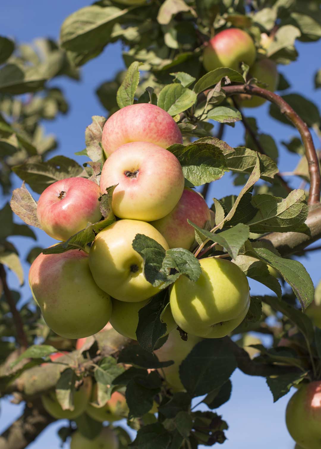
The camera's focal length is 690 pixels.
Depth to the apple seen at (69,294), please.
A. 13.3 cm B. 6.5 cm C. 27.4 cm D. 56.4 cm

D.

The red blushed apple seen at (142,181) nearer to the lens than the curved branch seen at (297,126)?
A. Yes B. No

A.

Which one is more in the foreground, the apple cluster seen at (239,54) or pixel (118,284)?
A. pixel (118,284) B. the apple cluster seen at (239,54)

A.

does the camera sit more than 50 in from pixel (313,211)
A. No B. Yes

A.

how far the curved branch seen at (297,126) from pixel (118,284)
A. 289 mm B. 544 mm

A.

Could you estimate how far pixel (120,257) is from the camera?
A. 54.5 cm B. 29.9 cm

A.

